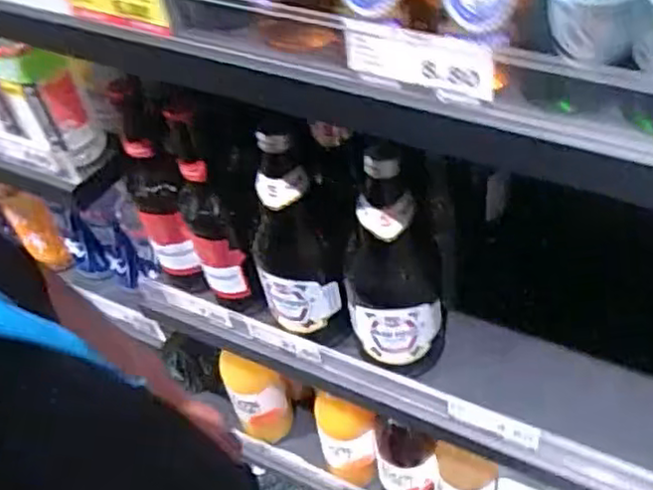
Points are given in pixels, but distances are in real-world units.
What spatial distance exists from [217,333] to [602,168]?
1.751 feet

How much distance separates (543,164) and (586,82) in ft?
0.17

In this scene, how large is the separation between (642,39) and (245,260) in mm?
471

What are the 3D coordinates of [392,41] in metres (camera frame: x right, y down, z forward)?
(0.038, -0.118, 0.393)

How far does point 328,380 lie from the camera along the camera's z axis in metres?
0.73

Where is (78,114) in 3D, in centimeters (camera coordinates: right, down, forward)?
(-24.7, -13.0, 71.0)

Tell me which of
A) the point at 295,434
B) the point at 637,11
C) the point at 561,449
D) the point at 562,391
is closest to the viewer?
the point at 637,11

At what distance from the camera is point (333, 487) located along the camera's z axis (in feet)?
3.27

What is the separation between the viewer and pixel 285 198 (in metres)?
0.61

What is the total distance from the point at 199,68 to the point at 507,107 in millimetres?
217

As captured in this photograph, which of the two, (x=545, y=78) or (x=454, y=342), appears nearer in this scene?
(x=545, y=78)

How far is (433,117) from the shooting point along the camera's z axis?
1.310ft

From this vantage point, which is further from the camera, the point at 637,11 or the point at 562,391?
the point at 562,391

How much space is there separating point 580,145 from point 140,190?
0.50m

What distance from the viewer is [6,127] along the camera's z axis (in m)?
0.74

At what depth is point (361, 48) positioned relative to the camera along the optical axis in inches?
16.06

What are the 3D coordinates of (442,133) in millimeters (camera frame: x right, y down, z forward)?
(70, -66, 401)

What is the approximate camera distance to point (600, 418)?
25.74 inches

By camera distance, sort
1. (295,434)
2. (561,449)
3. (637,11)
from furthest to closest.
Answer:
(295,434) → (561,449) → (637,11)

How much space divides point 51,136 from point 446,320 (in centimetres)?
45.0

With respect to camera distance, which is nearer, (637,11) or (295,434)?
(637,11)

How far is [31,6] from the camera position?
0.54 m

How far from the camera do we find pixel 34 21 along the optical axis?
546 mm
